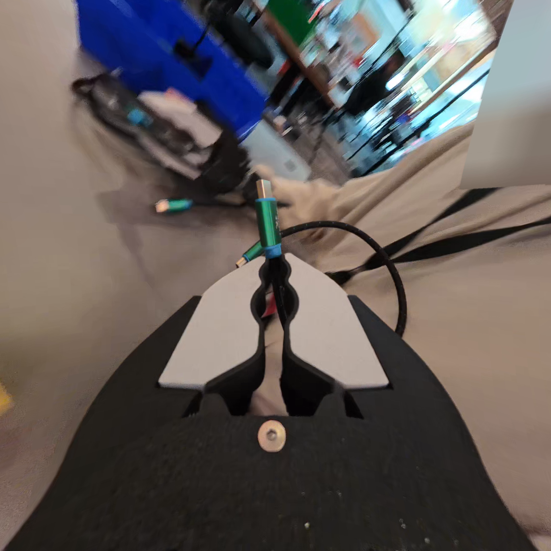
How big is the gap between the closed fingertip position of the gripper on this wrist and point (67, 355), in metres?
0.215

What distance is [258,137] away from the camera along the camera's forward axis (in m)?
0.648

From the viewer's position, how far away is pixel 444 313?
0.743 feet

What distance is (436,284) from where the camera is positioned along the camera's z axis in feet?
0.805

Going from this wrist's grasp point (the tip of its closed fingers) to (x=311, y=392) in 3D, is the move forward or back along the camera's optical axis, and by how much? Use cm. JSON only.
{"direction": "back", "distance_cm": 7.4}

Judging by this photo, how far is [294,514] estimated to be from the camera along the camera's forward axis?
3.9cm

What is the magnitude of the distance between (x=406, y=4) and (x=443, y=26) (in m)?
4.590

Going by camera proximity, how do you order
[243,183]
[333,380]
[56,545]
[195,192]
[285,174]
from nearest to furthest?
[56,545], [333,380], [243,183], [195,192], [285,174]

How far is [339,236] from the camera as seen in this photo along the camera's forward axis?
45.2cm

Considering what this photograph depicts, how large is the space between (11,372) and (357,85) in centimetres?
410.2

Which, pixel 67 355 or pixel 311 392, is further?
pixel 67 355

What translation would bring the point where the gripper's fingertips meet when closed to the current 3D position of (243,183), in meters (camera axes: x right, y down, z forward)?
(-0.049, -0.135, 0.220)

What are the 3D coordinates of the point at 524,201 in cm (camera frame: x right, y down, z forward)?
(23.7, -7.0, 22.0)

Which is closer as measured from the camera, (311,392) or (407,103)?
(311,392)

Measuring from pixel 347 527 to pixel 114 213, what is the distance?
35.8cm

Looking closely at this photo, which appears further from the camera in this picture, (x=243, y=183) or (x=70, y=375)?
(x=243, y=183)

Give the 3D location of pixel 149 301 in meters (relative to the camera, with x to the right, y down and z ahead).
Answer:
(-0.149, 0.031, 0.275)

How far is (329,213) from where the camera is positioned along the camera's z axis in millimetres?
480

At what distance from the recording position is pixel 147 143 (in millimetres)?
271

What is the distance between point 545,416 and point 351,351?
0.201 meters

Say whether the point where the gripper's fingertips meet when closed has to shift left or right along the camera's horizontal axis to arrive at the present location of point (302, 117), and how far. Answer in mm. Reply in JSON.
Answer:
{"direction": "right", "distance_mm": 365}

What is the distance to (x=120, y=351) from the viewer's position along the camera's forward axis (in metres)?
0.236

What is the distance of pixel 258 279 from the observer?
0.343ft

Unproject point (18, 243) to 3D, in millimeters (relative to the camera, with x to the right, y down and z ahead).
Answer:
(-248, -31, 223)

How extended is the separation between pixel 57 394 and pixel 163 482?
23.2cm

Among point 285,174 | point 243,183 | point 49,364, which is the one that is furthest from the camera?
point 285,174

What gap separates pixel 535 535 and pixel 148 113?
45.6 cm
